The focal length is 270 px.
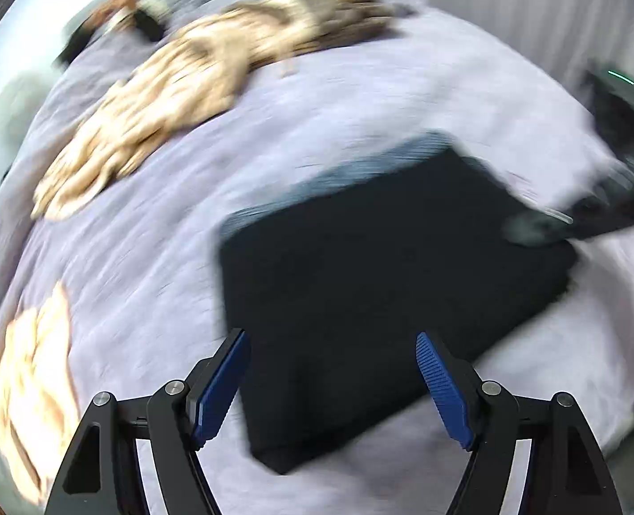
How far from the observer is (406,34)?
47.5cm

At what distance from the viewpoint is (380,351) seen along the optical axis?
217mm

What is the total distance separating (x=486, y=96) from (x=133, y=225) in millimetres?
622

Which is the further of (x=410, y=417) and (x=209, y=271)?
(x=209, y=271)

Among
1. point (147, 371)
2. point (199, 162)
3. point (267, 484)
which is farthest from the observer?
point (199, 162)

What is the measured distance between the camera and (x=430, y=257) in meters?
0.249

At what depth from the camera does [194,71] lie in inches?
16.77

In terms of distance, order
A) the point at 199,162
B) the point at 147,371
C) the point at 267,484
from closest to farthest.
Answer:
the point at 267,484 → the point at 147,371 → the point at 199,162

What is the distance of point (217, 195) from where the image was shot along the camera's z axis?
13.52 inches

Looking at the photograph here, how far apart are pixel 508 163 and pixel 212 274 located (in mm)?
419

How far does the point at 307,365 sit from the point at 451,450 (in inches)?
6.55

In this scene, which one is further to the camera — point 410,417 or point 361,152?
point 361,152

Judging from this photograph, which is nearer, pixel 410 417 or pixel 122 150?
pixel 410 417

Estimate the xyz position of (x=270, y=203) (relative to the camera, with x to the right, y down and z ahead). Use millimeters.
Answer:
(-55, -64, 319)

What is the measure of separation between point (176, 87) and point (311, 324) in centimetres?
52.8

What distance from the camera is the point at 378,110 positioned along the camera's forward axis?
0.354 meters

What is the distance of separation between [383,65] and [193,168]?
1.258 ft

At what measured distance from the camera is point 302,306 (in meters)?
0.247

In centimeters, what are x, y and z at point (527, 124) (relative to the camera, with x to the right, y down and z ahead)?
(35.4, -22.8, 32.3)

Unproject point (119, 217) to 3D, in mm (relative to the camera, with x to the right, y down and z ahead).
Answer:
(-334, -67, 372)

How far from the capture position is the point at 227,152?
377 mm

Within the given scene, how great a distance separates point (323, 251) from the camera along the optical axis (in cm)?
26.9

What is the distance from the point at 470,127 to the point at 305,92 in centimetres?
27.8
